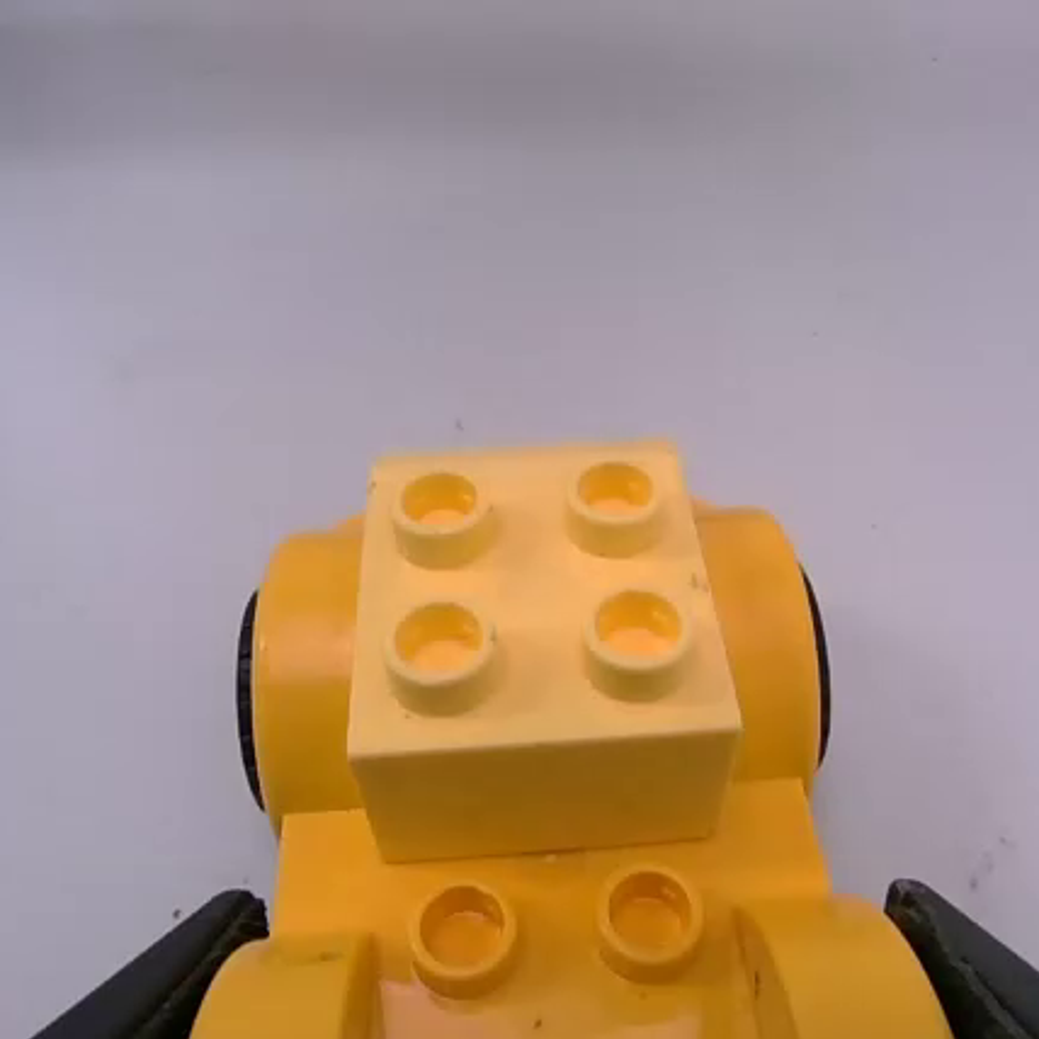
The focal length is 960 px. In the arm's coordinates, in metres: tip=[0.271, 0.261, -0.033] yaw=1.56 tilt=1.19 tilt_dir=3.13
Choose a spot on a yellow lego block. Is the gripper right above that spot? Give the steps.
Yellow lego block: at (547, 705)
Going straight down, the gripper lands at: (570, 943)
Offset right in the picture ≈ -0.001 m
Offset up in the picture ≈ 0.007 m
Picture right, in the arm's axes = (cos(yaw), sin(yaw)) = (cos(1.56), sin(1.56)) = (0.011, 1.000)
Picture up, in the arm's axes = (-sin(yaw), cos(yaw)) = (-1.000, 0.011)
Move = offset right × picture right + offset up × picture up = -0.001 × (0.011, 1.000) + 0.007 × (-1.000, 0.011) = (-0.007, -0.001) m
Target = tip + move = (0.271, 0.261) + (-0.007, -0.001) = (0.264, 0.260) m
Distance to move = √((-0.007)² + (-0.001)²) = 0.007 m
Lined up (within 0.02 m)? 0.007 < 0.02, so yes
